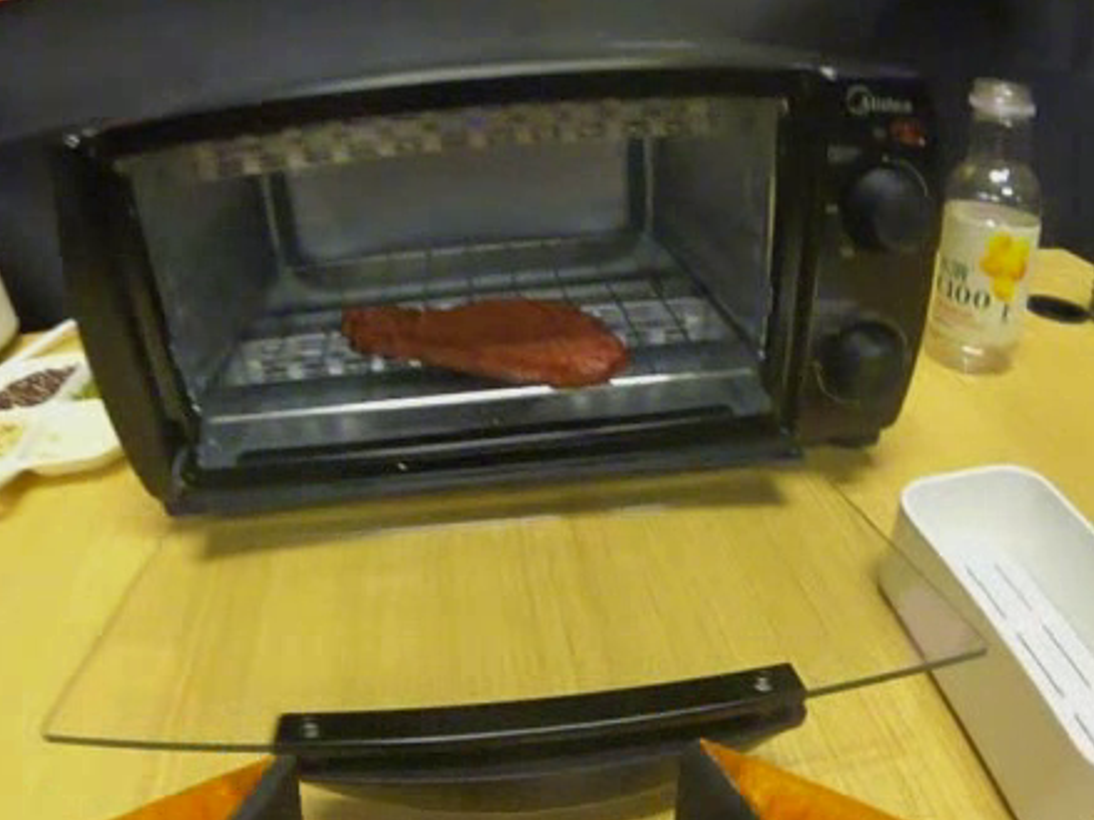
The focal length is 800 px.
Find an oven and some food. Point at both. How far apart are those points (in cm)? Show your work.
Oven: pixel (684, 200), depth ≈ 40.7 cm
Food: pixel (507, 337), depth ≈ 33.1 cm
Offset across the image ≈ 13.8 cm
Depth offset = 40.7 − 33.1 = 7.6 cm
Distance = √(offset across the image² + depth offset²) = √(13.8² + 7.6²) = 15.8 cm
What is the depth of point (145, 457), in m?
0.310
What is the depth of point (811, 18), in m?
0.568
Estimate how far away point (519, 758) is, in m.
0.173
